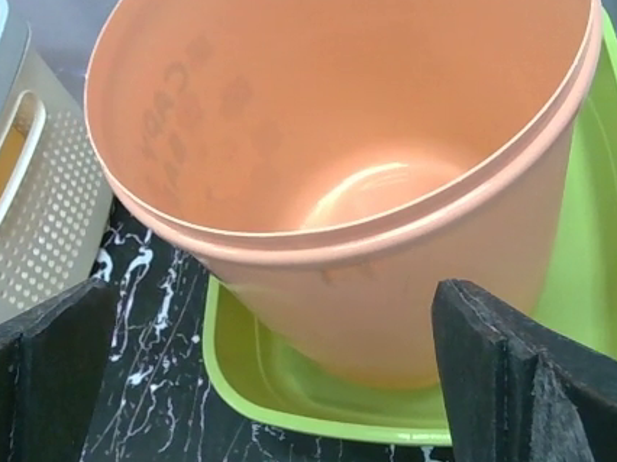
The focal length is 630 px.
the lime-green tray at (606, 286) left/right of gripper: right
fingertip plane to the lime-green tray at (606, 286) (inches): 5.8
